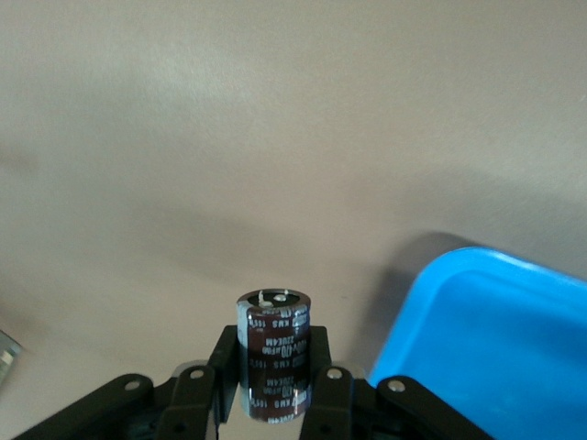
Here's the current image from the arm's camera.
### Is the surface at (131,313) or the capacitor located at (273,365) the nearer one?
capacitor located at (273,365)

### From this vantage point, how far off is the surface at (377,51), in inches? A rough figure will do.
9

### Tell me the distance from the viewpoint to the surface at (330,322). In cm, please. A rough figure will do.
27

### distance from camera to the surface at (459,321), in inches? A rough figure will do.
10

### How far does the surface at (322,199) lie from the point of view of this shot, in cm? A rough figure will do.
25

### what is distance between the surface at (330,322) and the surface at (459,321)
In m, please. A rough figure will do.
0.09

